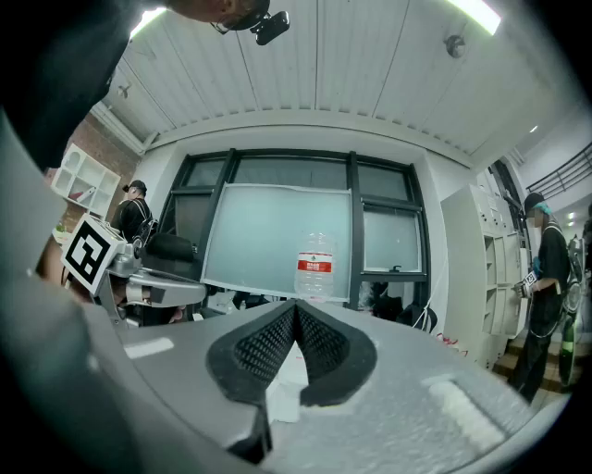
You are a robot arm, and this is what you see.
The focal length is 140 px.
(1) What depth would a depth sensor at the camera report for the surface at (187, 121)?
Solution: Roughly 5 feet.
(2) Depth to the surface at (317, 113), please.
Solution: I'd estimate 4 feet.
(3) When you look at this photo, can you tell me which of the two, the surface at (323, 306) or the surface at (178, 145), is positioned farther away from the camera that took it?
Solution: The surface at (178, 145) is further.
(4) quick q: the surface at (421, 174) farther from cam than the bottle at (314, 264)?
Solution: yes
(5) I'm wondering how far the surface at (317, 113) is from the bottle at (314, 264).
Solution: The distance is about 6 feet.
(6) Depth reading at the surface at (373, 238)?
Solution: The camera is 5 feet from the surface at (373, 238).
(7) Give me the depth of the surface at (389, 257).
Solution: Close to 4 feet.
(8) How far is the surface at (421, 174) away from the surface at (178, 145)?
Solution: Around 11 feet, point to point.
